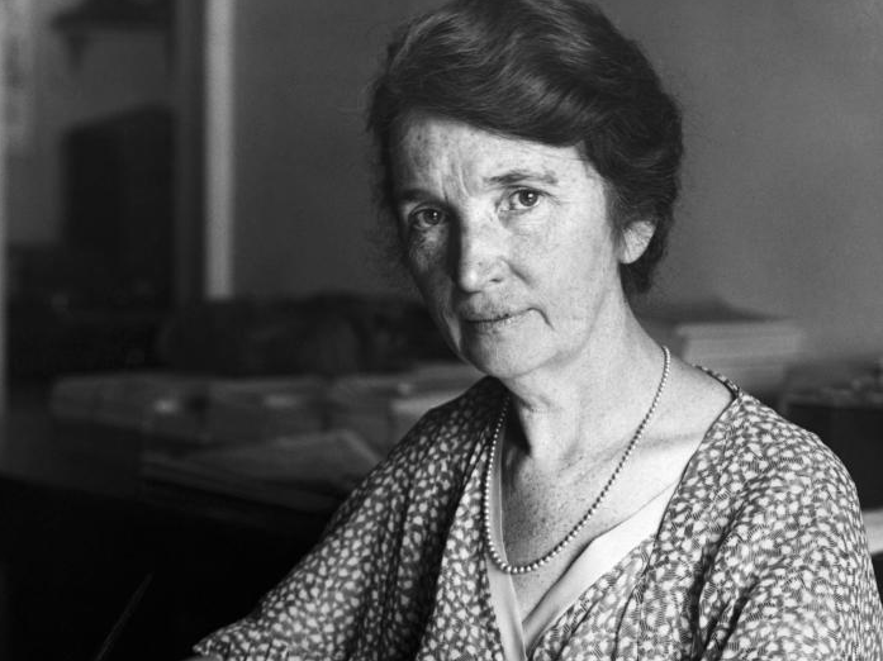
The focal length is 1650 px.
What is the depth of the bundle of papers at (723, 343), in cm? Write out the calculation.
Edges: (644, 306), (786, 377)
Real span ≈ 17.3 cm
Span in pixels = √((786 − 644)² + (377 − 306)²) = 159 px
Distance from the camera = focal length × real span ÷ span in pixels = 1650 × 17.3 ÷ 159 = 179.5 cm
